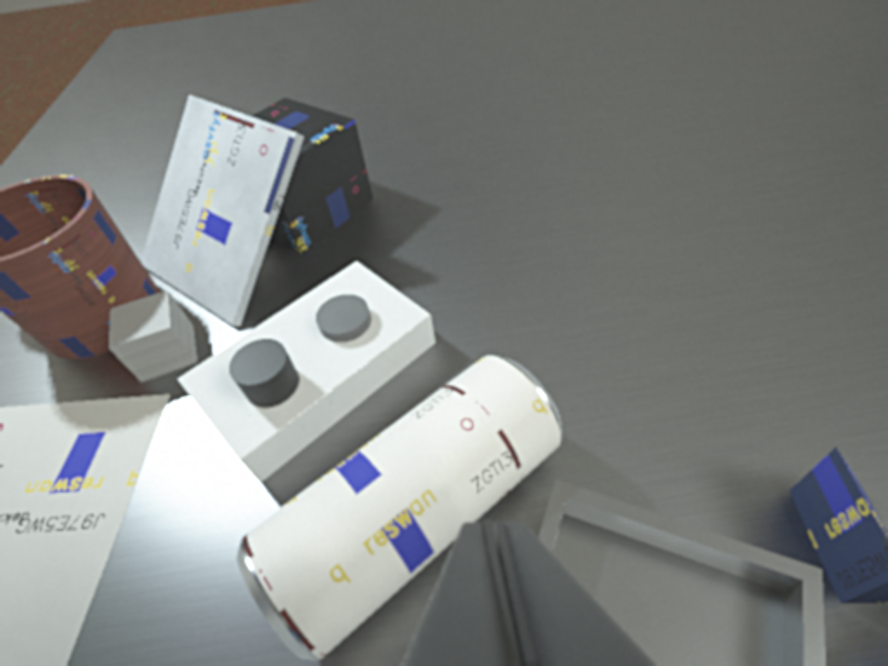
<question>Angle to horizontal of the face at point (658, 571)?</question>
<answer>roughly 0°</answer>
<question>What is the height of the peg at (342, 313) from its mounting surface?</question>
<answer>roughly 0.8 cm</answer>
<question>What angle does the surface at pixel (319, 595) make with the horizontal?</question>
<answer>roughly 41°</answer>
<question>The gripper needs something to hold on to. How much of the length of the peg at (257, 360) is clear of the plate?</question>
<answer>roughly 2.1 cm</answer>
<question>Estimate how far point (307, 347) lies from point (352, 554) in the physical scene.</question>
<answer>roughly 12.5 cm</answer>
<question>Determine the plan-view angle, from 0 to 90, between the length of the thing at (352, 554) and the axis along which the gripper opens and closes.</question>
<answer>roughly 39°</answer>
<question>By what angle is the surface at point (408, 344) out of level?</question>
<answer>roughly 89°</answer>
